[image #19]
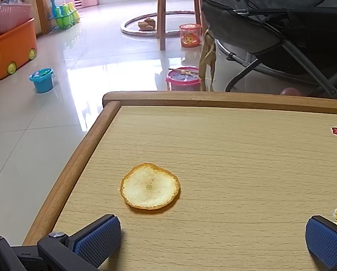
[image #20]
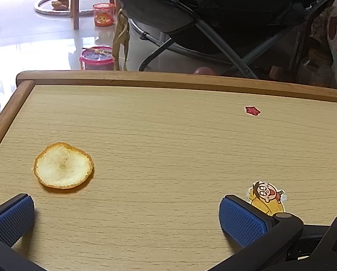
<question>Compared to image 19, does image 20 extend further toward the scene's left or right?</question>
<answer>right</answer>
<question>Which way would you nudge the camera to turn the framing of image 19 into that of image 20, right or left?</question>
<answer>right</answer>
